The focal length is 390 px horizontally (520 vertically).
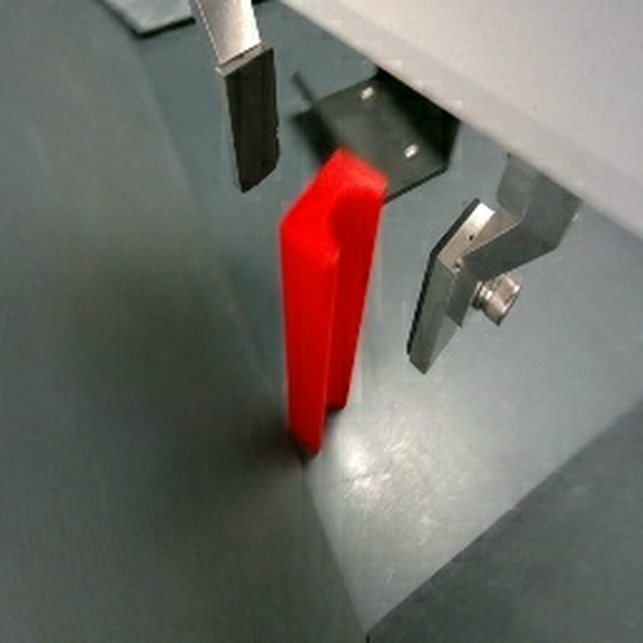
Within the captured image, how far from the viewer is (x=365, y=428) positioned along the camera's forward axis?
0.268 metres

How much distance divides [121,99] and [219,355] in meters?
0.220

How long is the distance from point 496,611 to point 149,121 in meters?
0.386

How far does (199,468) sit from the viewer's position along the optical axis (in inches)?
7.66

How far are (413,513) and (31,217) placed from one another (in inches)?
10.00

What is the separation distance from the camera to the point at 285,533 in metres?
0.211

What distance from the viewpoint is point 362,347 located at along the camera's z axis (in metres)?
0.293

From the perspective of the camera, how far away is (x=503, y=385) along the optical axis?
0.283m

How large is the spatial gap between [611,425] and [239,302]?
276 mm

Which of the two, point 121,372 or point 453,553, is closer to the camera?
point 121,372

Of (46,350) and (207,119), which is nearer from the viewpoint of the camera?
(46,350)

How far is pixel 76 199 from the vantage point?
23.7 cm

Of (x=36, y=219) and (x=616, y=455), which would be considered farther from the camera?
(x=616, y=455)

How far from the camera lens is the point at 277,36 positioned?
0.458 meters

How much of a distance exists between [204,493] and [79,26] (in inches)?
14.36

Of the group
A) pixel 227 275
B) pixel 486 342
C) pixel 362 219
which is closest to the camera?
pixel 362 219

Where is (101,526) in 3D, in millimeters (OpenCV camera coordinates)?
(-82, 59, 150)

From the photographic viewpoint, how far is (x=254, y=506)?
206mm

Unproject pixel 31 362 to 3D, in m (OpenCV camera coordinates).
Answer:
(-0.121, 0.013, 0.166)

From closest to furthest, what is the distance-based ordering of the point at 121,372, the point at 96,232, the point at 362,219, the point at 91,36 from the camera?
1. the point at 362,219
2. the point at 121,372
3. the point at 96,232
4. the point at 91,36

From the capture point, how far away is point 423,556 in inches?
9.27

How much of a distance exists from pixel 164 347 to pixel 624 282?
358mm

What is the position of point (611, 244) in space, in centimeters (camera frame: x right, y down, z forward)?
(25.9, -5.0, 33.8)
